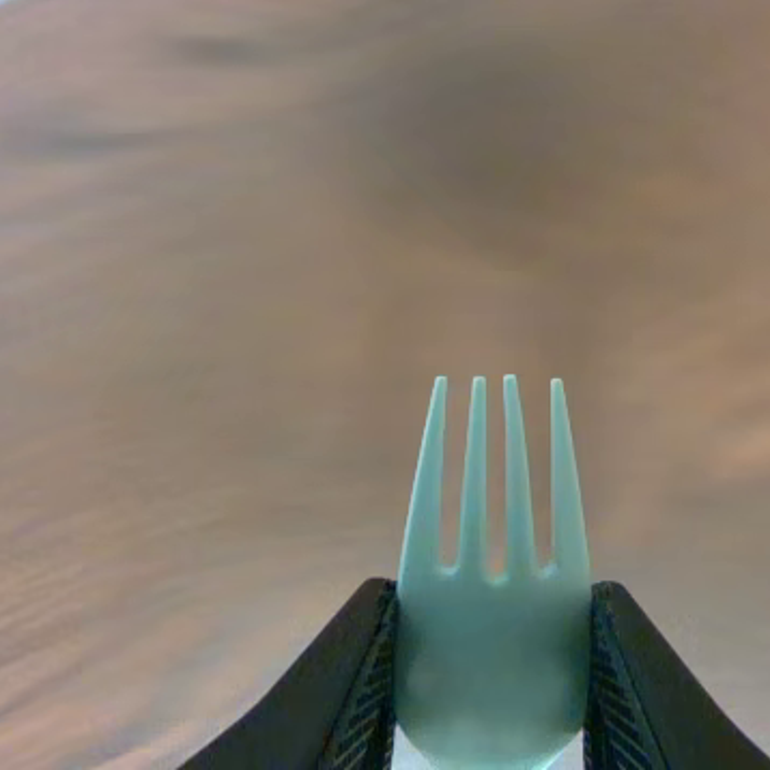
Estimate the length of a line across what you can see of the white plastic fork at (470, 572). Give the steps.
True span ~ 2.6 cm
Edge pixels: (400, 570), (589, 576)
Span in the image = sqrt((589 - 400)**2 + (576 - 570)**2) = 189 px
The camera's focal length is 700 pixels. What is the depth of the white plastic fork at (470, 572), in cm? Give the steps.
Distance = focal length * true span / span in the image = 700 * 2.6 / 189 = 9.6 cm
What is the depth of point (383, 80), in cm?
30.7
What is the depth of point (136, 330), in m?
0.296
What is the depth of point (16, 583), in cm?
28.3
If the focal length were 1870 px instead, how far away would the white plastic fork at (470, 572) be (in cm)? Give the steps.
Distance = focal length * true span / span in the image = 1870 * 2.6 / 189 = 25.7 cm
